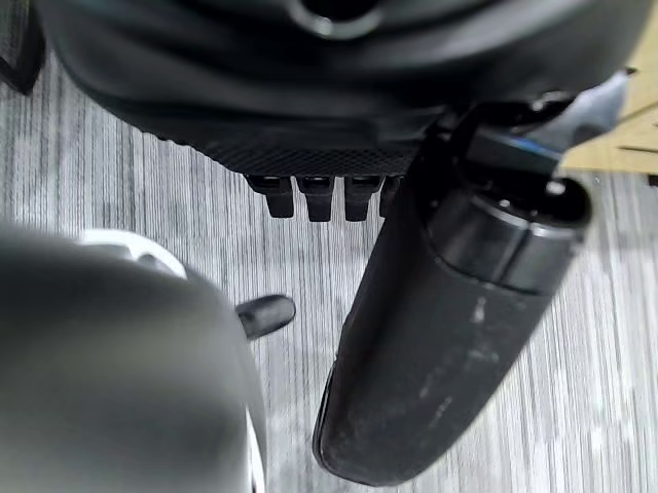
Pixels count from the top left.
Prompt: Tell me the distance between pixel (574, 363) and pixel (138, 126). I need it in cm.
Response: 98.6 cm

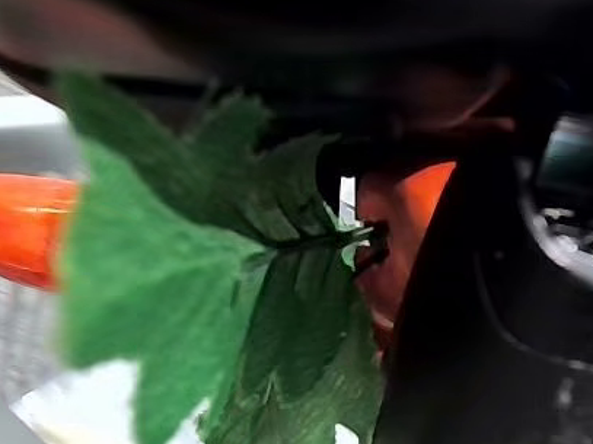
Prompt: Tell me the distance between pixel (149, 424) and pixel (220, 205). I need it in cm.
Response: 3.3 cm

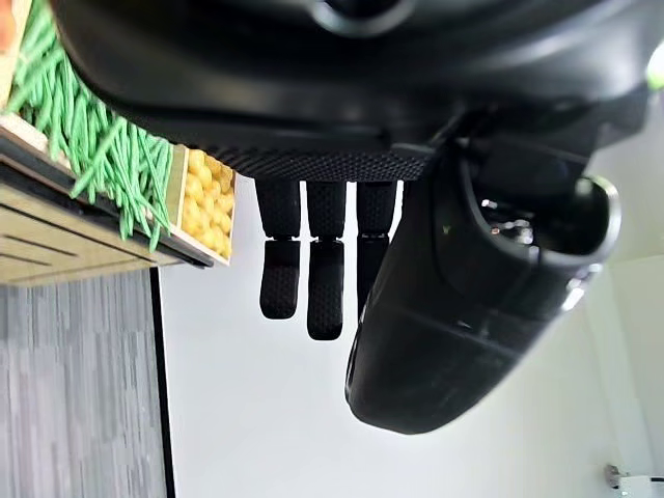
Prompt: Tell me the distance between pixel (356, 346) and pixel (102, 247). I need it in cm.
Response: 78.8 cm

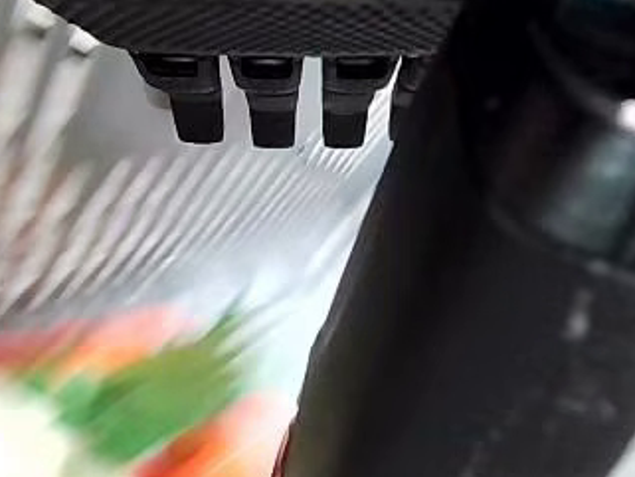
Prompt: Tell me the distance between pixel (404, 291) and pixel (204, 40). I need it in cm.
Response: 4.6 cm

